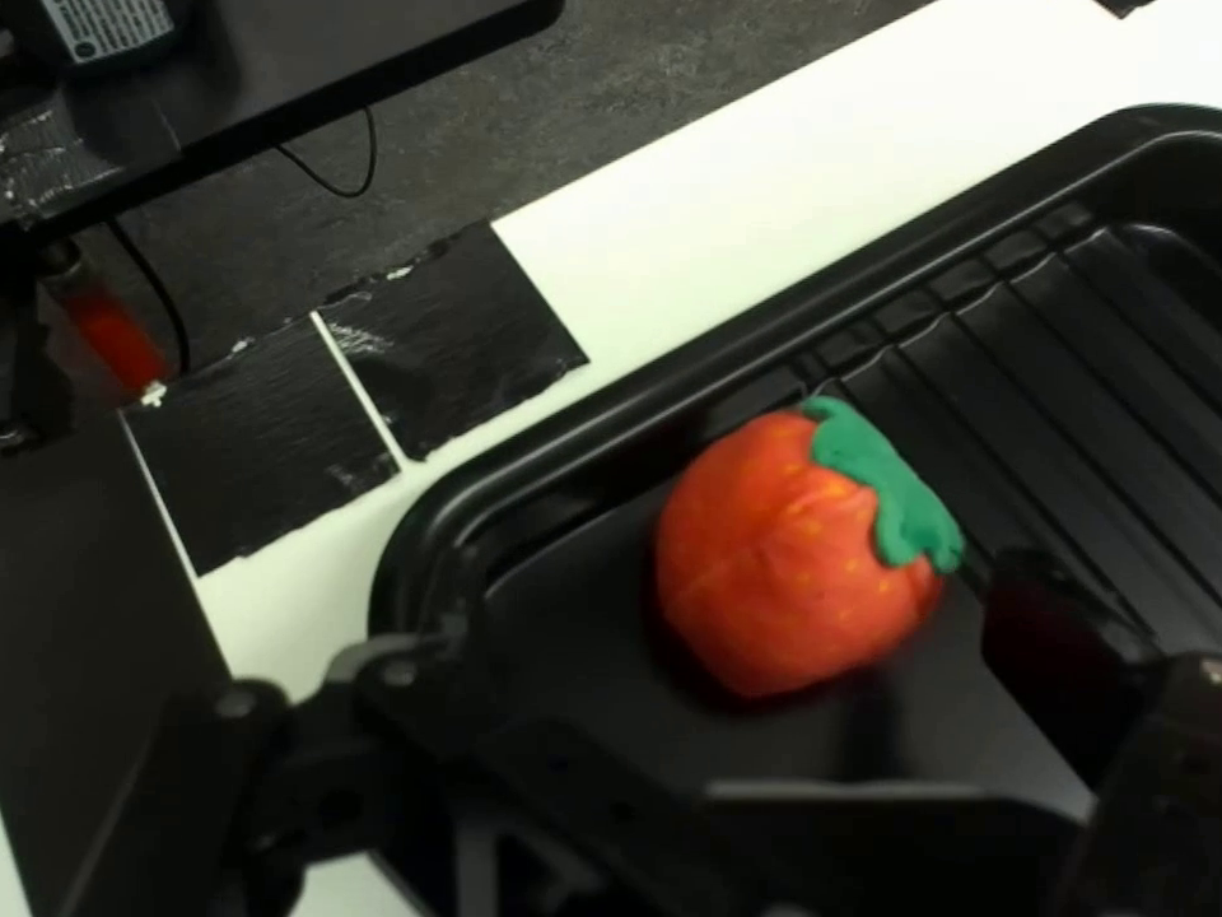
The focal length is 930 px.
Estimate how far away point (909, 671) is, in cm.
19.4
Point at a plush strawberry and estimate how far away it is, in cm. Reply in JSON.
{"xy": [797, 561], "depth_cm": 15.9}
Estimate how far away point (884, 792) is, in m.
0.179
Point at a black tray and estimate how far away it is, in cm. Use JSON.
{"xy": [1109, 344], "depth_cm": 22.2}
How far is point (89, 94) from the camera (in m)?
0.286
